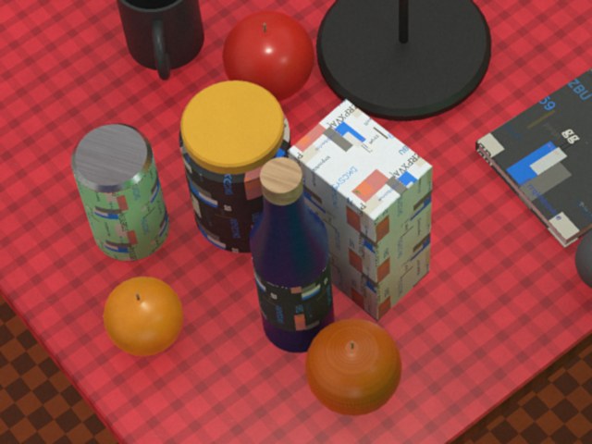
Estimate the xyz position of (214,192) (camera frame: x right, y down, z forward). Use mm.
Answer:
(-66, -23, 1365)

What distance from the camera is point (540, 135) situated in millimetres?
1477

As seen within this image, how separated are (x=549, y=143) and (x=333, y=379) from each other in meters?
0.31

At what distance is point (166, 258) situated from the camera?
1.45m

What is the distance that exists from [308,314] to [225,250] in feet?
0.45

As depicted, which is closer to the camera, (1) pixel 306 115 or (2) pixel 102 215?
(2) pixel 102 215

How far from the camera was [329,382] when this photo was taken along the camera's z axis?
1321mm

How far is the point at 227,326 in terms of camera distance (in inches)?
55.80

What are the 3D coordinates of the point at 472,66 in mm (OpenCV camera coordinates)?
(157, -138, 1513)

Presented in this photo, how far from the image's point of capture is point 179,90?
60.60 inches

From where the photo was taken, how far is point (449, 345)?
139.7 cm

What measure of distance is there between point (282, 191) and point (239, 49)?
298 millimetres

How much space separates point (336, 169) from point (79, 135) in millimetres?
325

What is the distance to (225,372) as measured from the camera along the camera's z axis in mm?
1396

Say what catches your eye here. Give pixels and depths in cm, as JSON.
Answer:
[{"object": "mug", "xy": [162, 32], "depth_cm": 147.9}, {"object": "jar", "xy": [230, 157], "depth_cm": 133.3}]

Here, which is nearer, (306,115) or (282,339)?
(282,339)

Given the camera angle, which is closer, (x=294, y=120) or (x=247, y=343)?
(x=247, y=343)

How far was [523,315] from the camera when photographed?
1.41 meters
